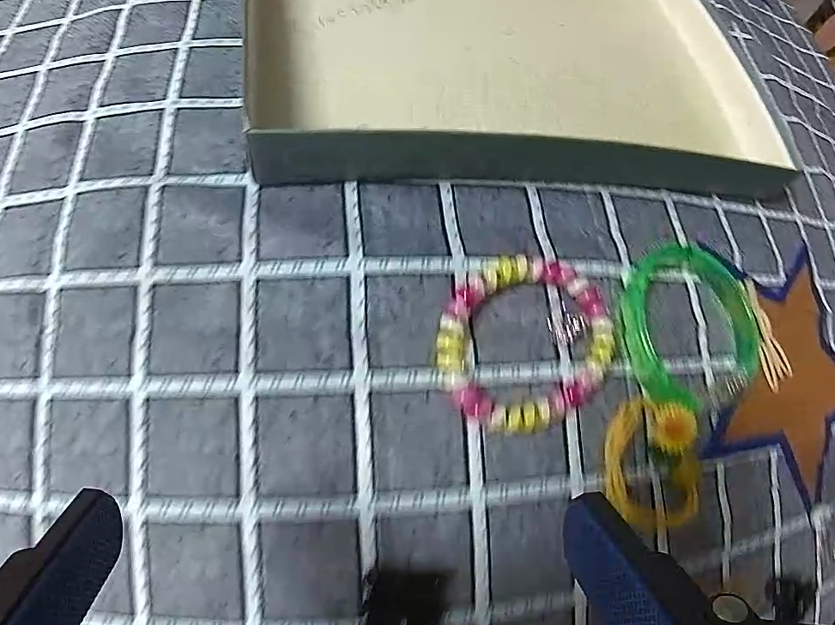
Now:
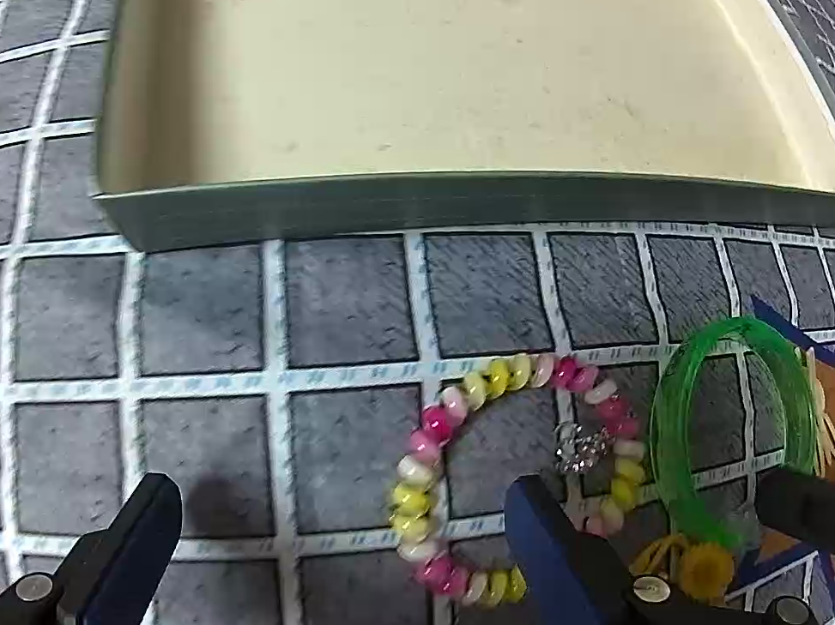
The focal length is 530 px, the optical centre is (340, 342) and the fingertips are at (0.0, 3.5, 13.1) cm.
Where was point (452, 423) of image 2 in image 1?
[475, 300]
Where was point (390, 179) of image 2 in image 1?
[434, 135]
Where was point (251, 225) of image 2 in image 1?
[340, 168]
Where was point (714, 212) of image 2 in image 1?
[664, 178]
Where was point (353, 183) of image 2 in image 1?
[418, 134]
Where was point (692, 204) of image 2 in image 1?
[644, 169]
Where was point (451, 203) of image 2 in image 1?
[472, 163]
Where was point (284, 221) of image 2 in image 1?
[360, 169]
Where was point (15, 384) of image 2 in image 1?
[155, 268]
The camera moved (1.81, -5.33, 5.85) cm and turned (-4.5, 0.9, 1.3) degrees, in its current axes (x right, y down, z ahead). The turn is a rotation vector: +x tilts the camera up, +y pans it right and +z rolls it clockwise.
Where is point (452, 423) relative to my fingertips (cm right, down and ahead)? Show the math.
In image 1: (475, 300)
Lens distortion: small
With the camera's turn undone = (475, 300) rotated by (4.5, -0.9, -1.3) degrees = (466, 255)
Shift in y = 255 - 423 = -168 px
Pixels from centre = 255 - 342 = -87 px
Depth = (focal length * move down - pixels from centre * move ahead) / shift = (530 * (-5.33) - (-87) * 5.85) / (-168) = (-2824.9 - (-508.95)) / (-168) = -2315.95 / (-168) = 13.8 cm
Right of the camera = (x - centre x) * depth / focal length = (452 - 340) * 13.8 / 530 = 2.9 cm
Down from the camera = (y - centre y) * depth / focal length = (423 - 342) * 13.8 / 530 = 2.1 cm
From the fingertips = (right, down, depth) - fingertips = (2.9, 2.1, 13.8) - (0.0, 3.5, 13.1) = (2.9, -1.4, 0.7) cm
Is that point where the fingertips would close? maybe
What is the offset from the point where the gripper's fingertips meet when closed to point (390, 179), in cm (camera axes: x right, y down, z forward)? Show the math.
In image 1: (434, 135)
Lens distortion: too large to triangulate
Depth ≈ 11.4 cm
Right of the camera = (x - centre x) * depth / focal length = (390 - 340) * 11.4 / 530 = 1.1 cm
Down from the camera = (y - centre y) * depth / focal length = (179 - 342) * 11.4 / 530 = -3.5 cm
From the fingertips = (right, down, depth) - fingertips = (1.1, -3.5, 11.4) - (0.0, 3.5, 13.1) = (1.1, -7.0, -1.7) cm
Is that point where the fingertips would close? no
